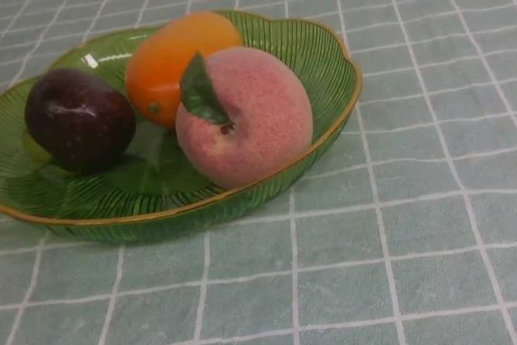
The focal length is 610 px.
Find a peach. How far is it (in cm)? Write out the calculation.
Position in the image: (241, 148)
Opposite edges: (181, 147), (299, 81)
Span in the image = sqrt((299 - 181)^2 + (147 - 81)^2) = 135 px
True span: about 7.3 cm
Distance from the camera = focal length * true span / span in the image = 610 * 7.3 / 135 = 33.0 cm
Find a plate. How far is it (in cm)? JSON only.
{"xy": [142, 202], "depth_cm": 37.3}
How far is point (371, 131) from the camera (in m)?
0.394
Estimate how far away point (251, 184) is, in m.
0.313
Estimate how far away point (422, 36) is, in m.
0.482
